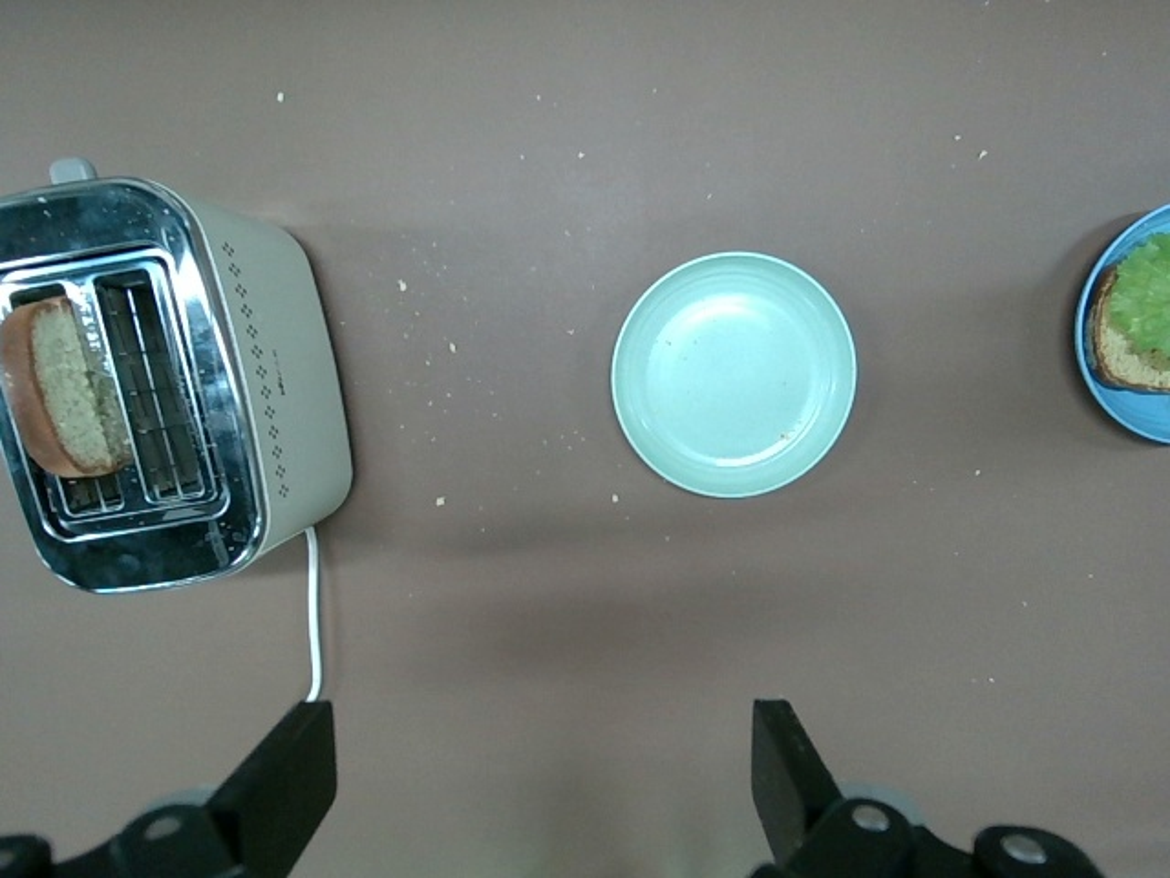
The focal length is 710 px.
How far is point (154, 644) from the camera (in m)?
0.639
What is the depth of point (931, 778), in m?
0.648
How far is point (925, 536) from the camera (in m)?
0.614
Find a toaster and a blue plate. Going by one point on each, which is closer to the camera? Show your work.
Toaster: at (196, 306), depth ~ 41.3 cm
Blue plate: at (733, 355), depth ~ 58.9 cm
Comparison: 41.3 < 58.9
Closer to the camera: toaster
